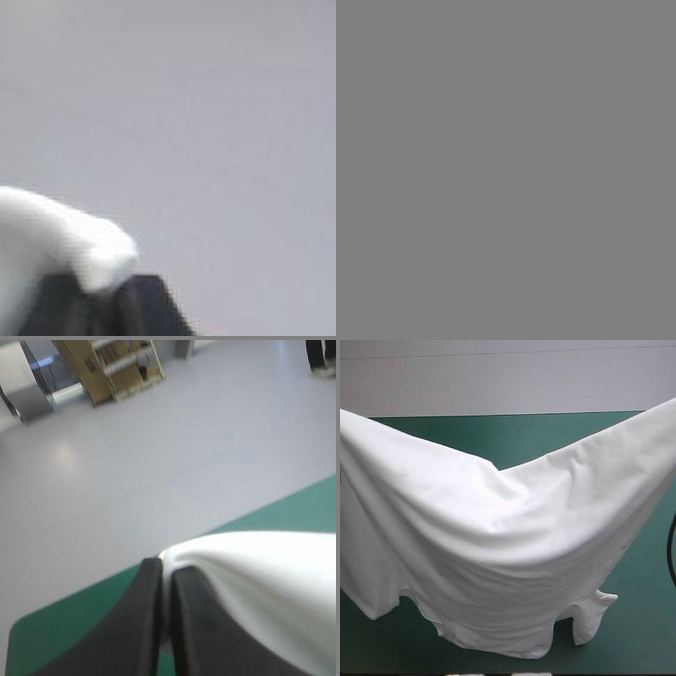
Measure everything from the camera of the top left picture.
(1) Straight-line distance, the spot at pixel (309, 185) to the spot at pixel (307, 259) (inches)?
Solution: around 16.5 in
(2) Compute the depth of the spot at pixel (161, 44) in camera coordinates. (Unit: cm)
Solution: around 342.7 cm
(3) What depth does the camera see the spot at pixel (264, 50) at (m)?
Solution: around 3.685 m
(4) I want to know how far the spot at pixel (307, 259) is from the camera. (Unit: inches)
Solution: around 99.1 in
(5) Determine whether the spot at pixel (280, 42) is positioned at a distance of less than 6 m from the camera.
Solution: yes
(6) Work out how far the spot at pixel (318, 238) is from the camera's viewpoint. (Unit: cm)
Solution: around 262.0 cm
